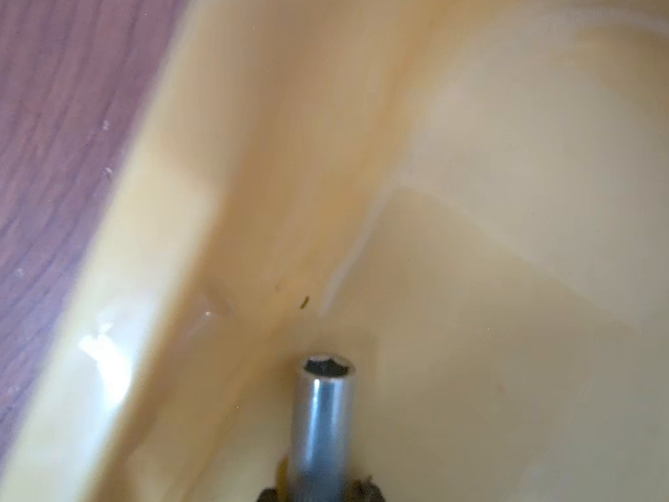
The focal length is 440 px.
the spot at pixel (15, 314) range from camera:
9cm
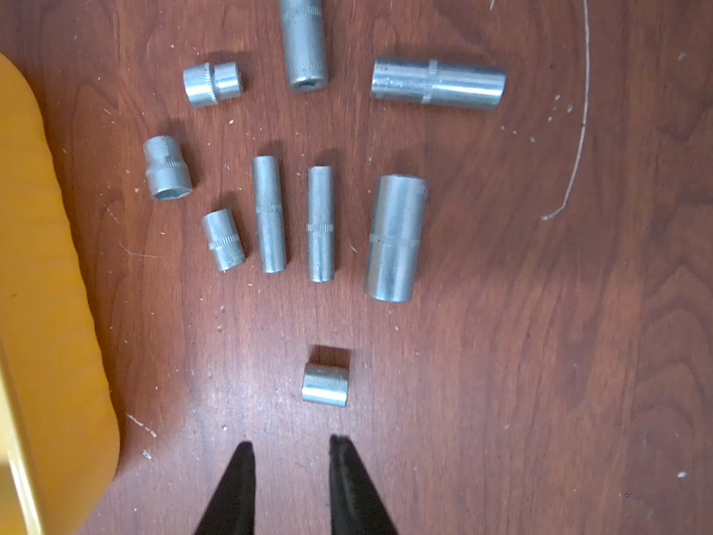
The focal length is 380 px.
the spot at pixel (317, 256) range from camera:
16cm
